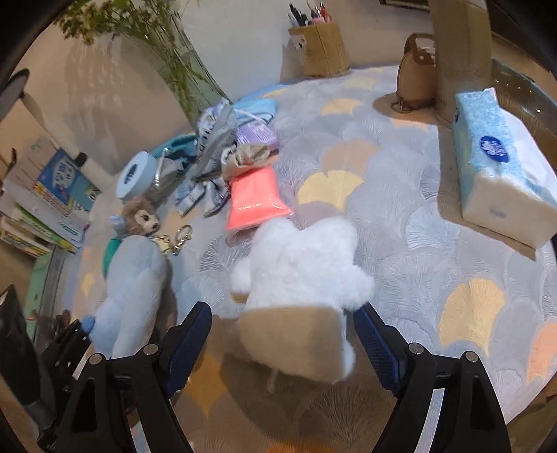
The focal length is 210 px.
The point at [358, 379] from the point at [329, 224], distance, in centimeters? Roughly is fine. 9
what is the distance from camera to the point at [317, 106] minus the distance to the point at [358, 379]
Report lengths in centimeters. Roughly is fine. 14
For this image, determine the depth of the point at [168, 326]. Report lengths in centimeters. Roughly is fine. 16
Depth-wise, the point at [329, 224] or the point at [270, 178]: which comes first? point at [329, 224]
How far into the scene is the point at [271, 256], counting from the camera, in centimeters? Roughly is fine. 11
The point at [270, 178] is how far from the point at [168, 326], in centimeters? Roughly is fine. 15
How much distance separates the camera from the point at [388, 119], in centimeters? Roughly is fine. 19
